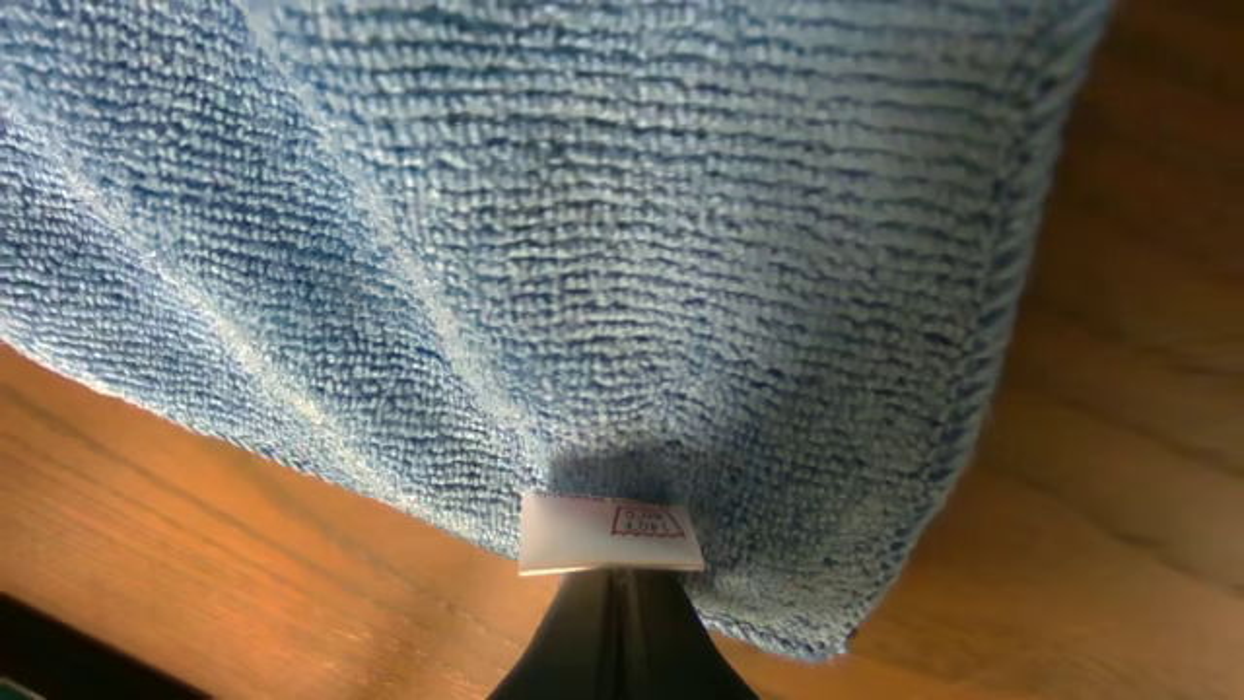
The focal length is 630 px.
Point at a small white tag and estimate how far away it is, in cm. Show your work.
Location: (611, 533)
Edges: (521, 533), (694, 533)
Size in the image = 694 - 521 = 173 px
Physical size ≈ 2.4 cm
Depth = focal length * physical size / size in the image = 630 * 2.4 / 173 = 8.7 cm
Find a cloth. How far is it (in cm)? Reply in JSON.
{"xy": [582, 232], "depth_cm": 6.8}
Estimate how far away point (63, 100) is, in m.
0.077
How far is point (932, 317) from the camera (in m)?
0.062
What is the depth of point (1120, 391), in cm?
6.0
